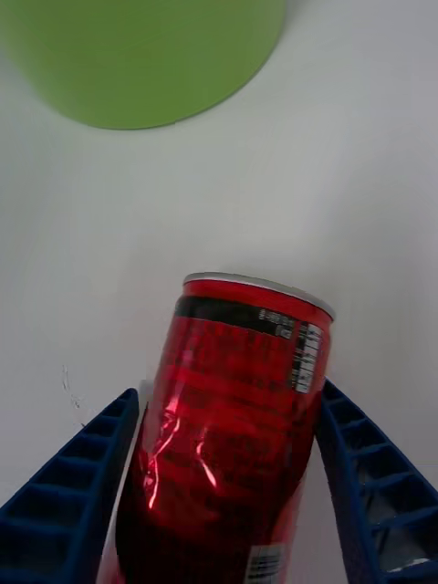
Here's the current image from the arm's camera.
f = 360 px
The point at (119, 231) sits 169 millimeters from the camera.
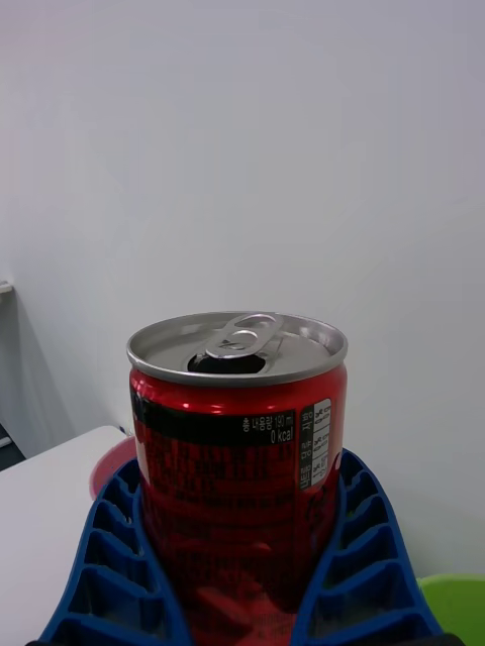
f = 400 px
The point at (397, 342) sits 403 millimeters from the camera.
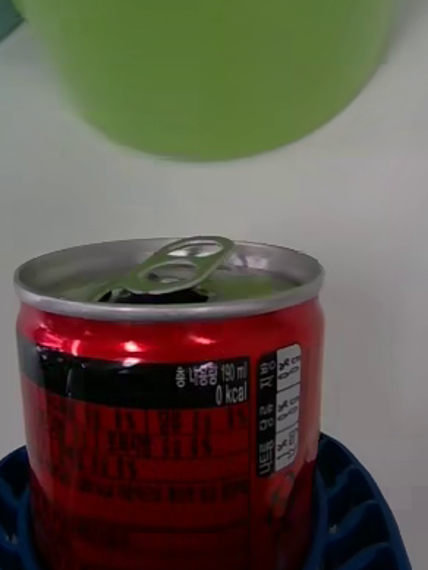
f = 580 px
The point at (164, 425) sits 88 millimeters from the camera.
